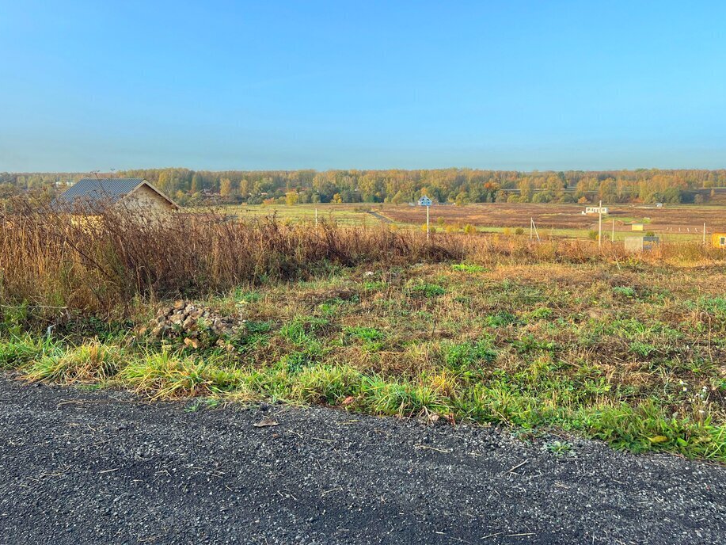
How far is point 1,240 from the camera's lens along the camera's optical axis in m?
7.46

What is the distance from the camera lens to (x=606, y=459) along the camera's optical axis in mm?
2644

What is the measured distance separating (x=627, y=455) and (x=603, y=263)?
40.1ft

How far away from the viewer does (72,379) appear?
3.96m

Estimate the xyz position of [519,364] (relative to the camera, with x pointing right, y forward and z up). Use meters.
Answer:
(1.35, 4.71, -0.80)

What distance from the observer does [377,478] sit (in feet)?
8.17

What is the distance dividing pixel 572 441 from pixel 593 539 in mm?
909

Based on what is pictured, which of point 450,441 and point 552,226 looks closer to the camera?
point 450,441

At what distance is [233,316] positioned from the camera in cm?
648

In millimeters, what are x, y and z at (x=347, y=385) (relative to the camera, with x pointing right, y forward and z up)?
(-104, 3814, -782)

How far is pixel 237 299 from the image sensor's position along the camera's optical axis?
817 centimetres

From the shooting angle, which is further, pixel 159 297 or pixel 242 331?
pixel 159 297

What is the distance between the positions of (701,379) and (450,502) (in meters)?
3.01

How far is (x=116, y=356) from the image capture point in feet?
14.3

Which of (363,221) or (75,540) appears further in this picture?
(363,221)

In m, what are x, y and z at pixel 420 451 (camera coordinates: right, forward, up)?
(0.29, 2.79, -0.91)

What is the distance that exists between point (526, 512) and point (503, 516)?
4.2 inches

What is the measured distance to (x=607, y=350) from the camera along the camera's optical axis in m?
5.11

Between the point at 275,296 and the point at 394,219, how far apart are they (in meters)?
15.7

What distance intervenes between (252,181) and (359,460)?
24.3 meters

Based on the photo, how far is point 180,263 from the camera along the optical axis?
8742 millimetres

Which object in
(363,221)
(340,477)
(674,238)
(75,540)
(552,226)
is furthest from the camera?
(552,226)

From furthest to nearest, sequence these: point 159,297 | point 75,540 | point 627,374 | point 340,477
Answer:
point 159,297 → point 627,374 → point 340,477 → point 75,540
